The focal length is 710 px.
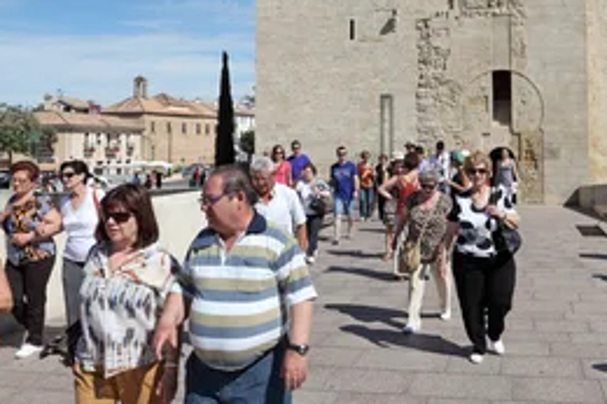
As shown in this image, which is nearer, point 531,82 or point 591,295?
point 591,295

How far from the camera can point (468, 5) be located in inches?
837

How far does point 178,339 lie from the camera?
320 cm

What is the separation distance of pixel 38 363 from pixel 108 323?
328 centimetres

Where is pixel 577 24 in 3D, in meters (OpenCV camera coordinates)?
(8.21, -5.30, 19.89)

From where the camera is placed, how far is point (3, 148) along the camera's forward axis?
188 ft

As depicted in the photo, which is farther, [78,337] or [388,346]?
[388,346]

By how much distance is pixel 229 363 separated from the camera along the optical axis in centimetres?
298

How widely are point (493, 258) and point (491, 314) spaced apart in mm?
495

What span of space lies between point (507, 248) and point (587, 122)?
16.4 meters

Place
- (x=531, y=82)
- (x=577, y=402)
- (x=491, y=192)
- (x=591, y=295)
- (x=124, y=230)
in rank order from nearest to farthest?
(x=124, y=230) < (x=577, y=402) < (x=491, y=192) < (x=591, y=295) < (x=531, y=82)

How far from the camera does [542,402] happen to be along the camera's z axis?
4.60m

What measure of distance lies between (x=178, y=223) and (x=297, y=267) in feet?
22.2

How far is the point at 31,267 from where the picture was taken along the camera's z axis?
6153 mm

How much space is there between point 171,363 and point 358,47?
68.9ft

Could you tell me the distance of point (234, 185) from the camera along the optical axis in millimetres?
2979

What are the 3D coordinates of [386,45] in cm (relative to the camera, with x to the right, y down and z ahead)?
(276, -520, 2297)

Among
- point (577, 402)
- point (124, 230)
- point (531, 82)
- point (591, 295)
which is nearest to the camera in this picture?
point (124, 230)

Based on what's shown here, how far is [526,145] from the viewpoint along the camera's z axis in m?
20.8

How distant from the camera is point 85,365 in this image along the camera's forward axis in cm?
321

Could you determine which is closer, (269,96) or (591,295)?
(591,295)

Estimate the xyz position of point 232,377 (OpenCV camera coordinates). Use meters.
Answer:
(-0.27, 0.69, 3.04)

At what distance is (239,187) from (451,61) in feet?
65.7
